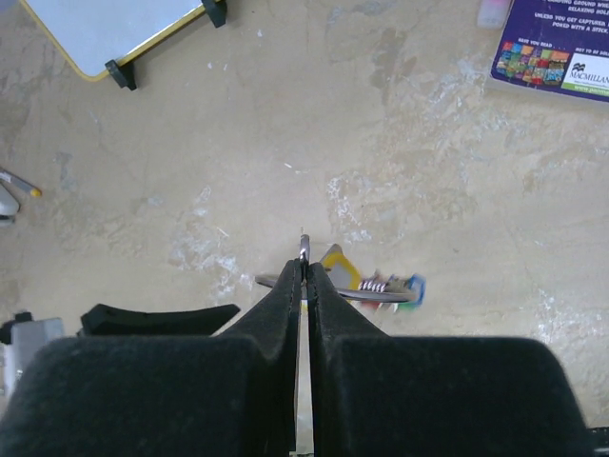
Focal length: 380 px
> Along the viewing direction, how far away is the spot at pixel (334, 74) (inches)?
Around 15.3 in.
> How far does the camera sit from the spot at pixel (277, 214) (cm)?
Estimated at 42.4 cm.
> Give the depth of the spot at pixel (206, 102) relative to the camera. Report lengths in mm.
445 mm or so.
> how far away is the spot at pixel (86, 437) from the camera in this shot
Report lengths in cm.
Estimated at 3.0 cm.
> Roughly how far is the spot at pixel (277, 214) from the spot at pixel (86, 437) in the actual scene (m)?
roughly 0.396 m
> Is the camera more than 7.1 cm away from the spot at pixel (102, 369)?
no
